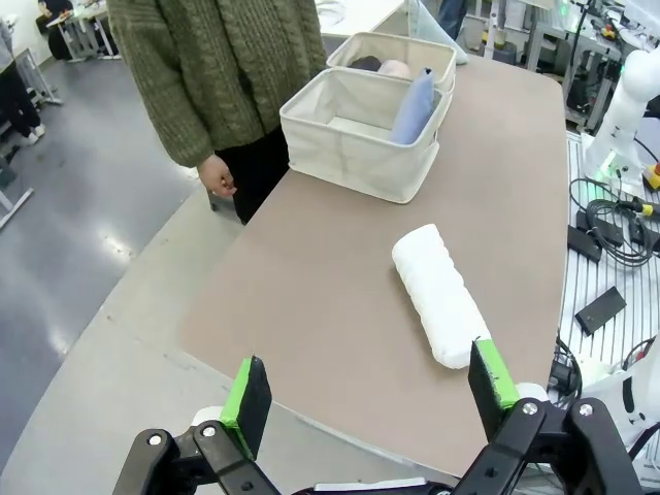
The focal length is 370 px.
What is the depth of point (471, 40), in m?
3.111
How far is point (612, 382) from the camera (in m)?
0.485
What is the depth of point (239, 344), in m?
0.570
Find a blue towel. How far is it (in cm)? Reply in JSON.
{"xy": [416, 110], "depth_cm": 66.1}
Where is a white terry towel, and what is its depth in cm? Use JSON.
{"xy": [452, 320], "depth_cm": 49.2}
